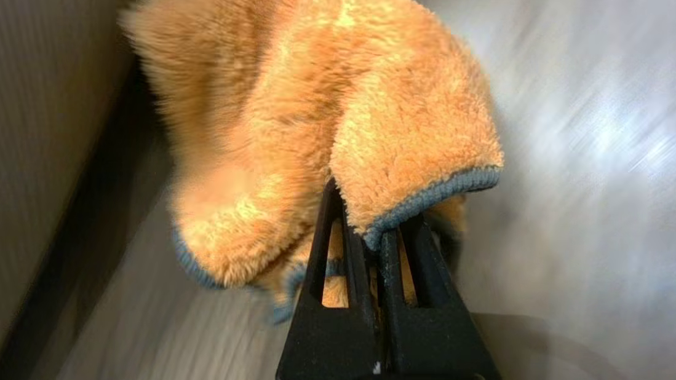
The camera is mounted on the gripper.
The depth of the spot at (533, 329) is 13.0 cm.
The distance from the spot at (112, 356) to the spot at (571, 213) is 21.4 cm.
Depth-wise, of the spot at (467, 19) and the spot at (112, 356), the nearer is the spot at (467, 19).
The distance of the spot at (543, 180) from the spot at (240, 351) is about 13.8 cm.
